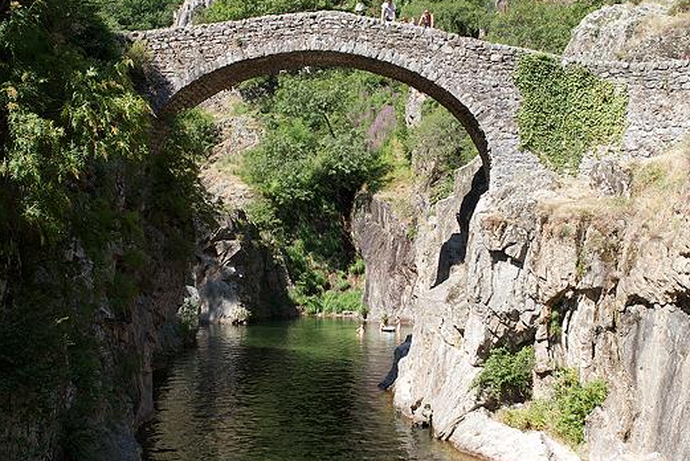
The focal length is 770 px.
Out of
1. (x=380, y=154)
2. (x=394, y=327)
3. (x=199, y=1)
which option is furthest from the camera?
(x=199, y=1)

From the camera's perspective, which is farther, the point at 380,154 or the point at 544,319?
the point at 380,154

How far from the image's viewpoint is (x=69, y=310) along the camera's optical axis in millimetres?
9009

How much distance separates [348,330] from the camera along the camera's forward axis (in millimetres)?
35502

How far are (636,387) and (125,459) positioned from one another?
860 centimetres

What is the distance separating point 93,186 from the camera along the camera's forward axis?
1220cm

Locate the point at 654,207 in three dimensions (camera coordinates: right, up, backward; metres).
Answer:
(5.50, 0.41, -13.55)

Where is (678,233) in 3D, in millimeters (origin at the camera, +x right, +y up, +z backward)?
(5325, -53, -12176)

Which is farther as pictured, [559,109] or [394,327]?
[394,327]

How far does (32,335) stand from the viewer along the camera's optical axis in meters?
6.60

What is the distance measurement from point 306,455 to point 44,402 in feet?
27.9

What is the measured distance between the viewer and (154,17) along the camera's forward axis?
2703 inches

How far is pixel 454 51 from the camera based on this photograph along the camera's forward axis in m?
18.9

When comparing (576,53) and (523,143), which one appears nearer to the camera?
(523,143)

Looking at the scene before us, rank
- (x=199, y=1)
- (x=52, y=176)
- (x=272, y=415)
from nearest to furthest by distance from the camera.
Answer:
(x=52, y=176), (x=272, y=415), (x=199, y=1)

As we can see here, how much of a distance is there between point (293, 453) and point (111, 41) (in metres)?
9.97

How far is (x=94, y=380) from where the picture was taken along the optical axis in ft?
29.5

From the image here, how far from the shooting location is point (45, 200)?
8514mm

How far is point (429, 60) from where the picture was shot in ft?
62.0

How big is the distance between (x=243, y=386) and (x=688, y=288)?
42.8 ft

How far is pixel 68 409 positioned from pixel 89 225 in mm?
3159

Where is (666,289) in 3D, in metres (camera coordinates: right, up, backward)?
(5.21, -0.95, -12.35)

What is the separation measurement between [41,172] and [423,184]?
33632 millimetres
